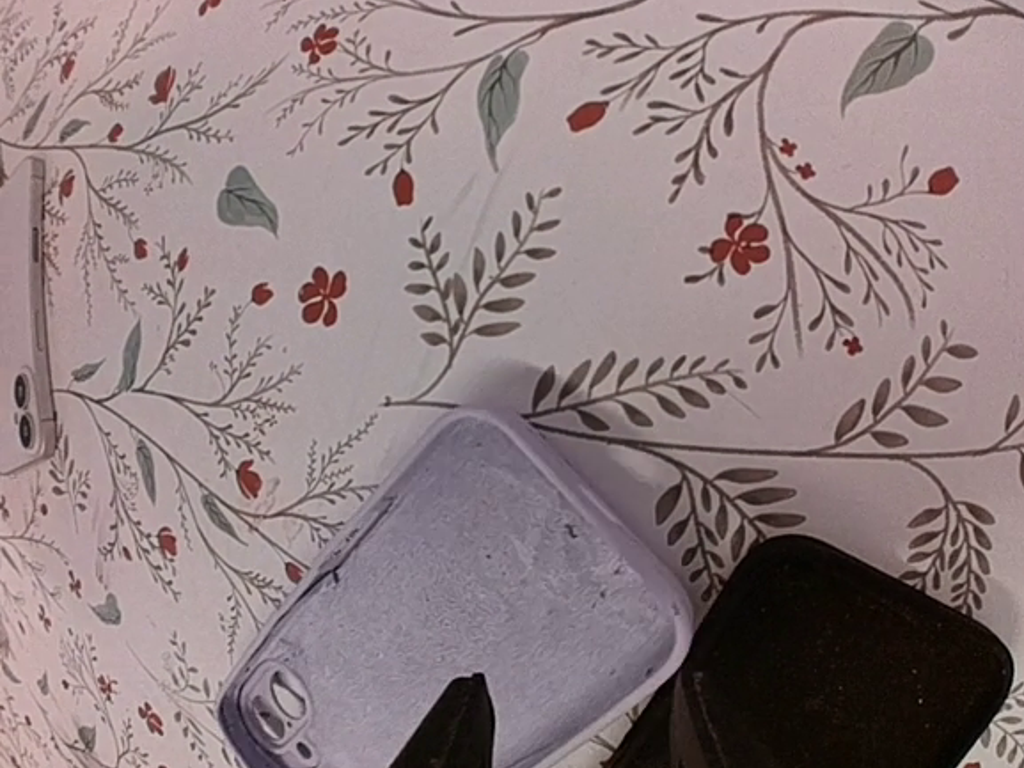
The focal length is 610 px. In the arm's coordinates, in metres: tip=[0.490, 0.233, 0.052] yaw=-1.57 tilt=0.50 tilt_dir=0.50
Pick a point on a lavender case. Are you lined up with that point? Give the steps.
Lavender case: at (487, 564)
Spot straight below the gripper: (621, 618)
Error right in the picture ≈ -0.031 m
Error up in the picture ≈ 0.013 m
Picture right, in the arm's axes = (cos(yaw), sin(yaw)) = (cos(-1.57), sin(-1.57)) = (0.001, -1.000)
Picture up, in the arm's axes = (-sin(yaw), cos(yaw)) = (1.000, 0.001)
Move = error right × picture right + error up × picture up = -0.031 × (0.001, -1.000) + 0.013 × (1.000, 0.001) = (0.013, 0.031) m
Goal = tip + move = (0.490, 0.233) + (0.013, 0.031) = (0.503, 0.264) m
Length of the move = √(0.013² + 0.031²) = 0.034 m
Lined up (within 0.02 m)? 0.034 ≥ 0.02, so no
